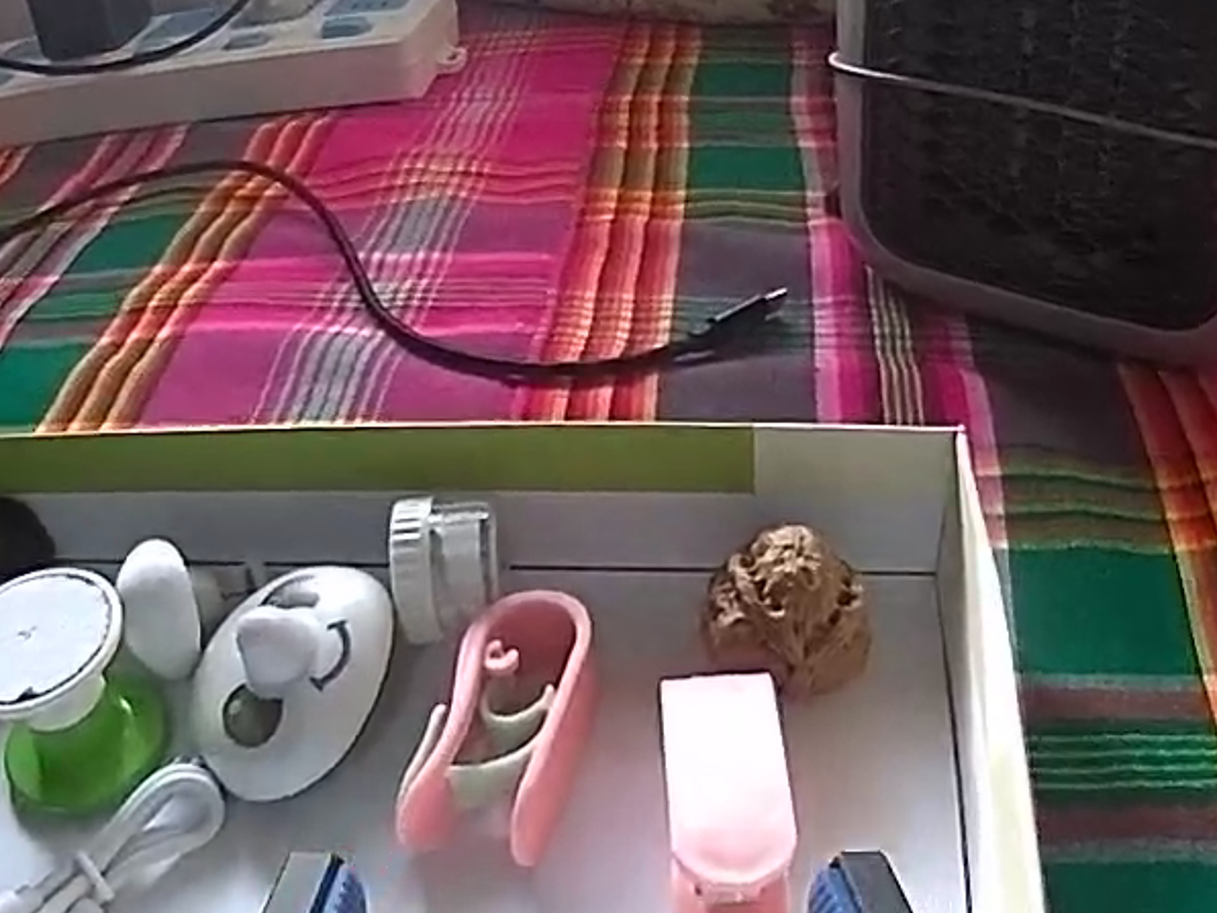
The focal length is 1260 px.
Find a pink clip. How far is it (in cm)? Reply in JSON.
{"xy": [725, 752], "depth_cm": 18.1}
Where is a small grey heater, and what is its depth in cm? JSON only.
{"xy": [1089, 23], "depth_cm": 23.3}
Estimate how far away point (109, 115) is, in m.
0.455
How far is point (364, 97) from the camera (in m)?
0.439
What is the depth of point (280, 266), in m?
0.349
